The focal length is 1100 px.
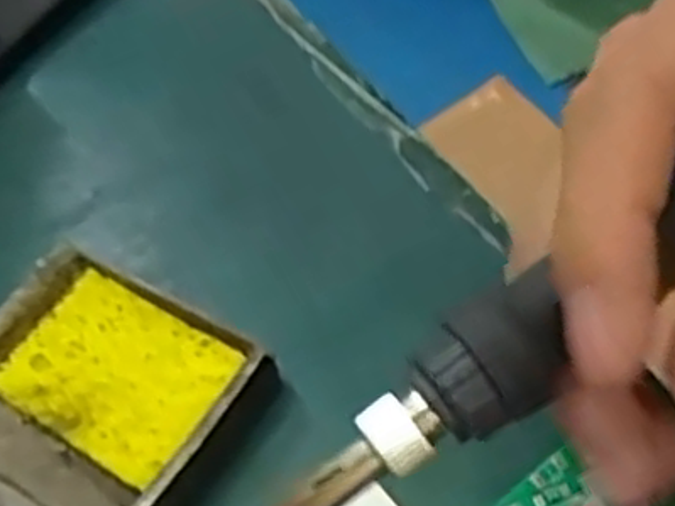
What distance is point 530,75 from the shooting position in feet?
4.46

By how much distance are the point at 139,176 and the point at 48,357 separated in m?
0.07

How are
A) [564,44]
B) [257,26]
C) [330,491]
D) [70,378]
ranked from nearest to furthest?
[330,491] < [70,378] < [257,26] < [564,44]

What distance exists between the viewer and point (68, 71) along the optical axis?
0.36m

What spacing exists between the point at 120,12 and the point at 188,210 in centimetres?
9.1

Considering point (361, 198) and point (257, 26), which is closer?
point (361, 198)

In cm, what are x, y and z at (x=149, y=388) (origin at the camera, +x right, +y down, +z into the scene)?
(-4.5, 3.3, 27.1)

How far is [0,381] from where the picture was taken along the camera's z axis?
0.924 ft

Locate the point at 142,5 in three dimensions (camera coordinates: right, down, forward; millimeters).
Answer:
(-64, -81, 373)

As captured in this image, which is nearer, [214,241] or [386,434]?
[386,434]

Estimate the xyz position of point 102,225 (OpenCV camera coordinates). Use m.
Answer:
(-0.066, -0.007, 0.317)

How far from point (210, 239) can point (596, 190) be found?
6.53 inches

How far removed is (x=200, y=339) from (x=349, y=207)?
0.207 feet

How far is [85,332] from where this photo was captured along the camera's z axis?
0.936 ft

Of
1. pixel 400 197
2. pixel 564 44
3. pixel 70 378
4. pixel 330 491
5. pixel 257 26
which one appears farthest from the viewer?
pixel 564 44

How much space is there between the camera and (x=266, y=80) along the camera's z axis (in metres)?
0.34

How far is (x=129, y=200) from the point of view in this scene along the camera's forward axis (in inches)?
12.64

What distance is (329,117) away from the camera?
329 mm

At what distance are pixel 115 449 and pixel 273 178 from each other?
0.10 meters

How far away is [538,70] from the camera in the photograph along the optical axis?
133.0 centimetres

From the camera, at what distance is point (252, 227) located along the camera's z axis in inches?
12.43

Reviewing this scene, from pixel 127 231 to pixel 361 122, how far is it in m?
0.07

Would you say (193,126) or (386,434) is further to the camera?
(193,126)
